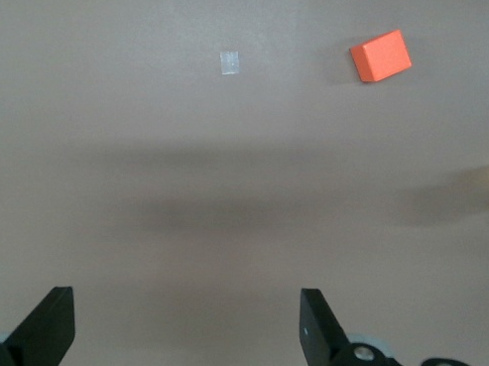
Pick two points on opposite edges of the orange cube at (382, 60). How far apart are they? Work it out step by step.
Physical size: about 5.1 cm
Opposite edges: (374, 38), (389, 75)
Size in the image = sqrt((389 - 374)^2 + (75 - 38)^2) = 40 px
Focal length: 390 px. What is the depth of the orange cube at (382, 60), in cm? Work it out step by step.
Distance from the camera = focal length * physical size / size in the image = 390 * 5.1 / 40 = 49.7 cm
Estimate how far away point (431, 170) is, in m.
0.541
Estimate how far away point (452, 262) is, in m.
0.569
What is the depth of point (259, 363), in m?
0.608
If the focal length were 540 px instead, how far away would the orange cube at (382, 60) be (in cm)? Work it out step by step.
Distance from the camera = focal length * physical size / size in the image = 540 * 5.1 / 40 = 68.8 cm
